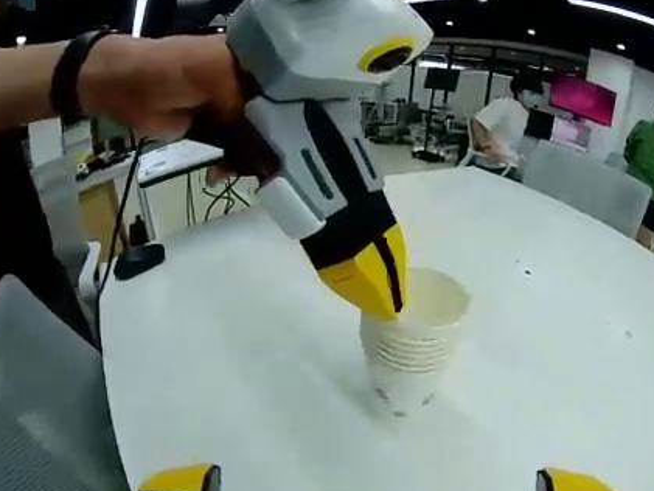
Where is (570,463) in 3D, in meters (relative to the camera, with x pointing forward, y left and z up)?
(0.181, -0.216, -0.187)

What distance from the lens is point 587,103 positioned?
77.10 inches

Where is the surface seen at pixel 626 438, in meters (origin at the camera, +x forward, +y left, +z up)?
(0.184, -0.309, -0.184)

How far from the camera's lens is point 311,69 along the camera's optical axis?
0.124m

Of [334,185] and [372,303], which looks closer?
[334,185]

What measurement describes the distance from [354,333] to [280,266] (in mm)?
179

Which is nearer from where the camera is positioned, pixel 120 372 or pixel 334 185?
pixel 334 185

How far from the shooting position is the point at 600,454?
180mm

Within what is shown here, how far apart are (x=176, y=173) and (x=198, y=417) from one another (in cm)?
42.4

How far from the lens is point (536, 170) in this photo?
37.57 inches

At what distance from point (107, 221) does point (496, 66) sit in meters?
5.766

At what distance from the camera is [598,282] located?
454mm

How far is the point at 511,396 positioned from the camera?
261 mm

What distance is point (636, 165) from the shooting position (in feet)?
4.785

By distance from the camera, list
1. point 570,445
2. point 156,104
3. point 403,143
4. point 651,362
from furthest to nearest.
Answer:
1. point 403,143
2. point 651,362
3. point 570,445
4. point 156,104

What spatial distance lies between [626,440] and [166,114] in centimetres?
46.9

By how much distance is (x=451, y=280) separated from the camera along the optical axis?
0.230 m

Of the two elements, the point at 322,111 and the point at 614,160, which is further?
the point at 614,160

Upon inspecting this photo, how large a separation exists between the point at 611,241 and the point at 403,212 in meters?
0.592

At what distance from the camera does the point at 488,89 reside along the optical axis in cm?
448.9

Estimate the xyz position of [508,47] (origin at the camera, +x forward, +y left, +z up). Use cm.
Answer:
(417.4, -278.6, 356.7)

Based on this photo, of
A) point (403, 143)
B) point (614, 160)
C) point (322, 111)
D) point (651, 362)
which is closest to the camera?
point (322, 111)

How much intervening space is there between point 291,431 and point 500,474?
0.186 meters
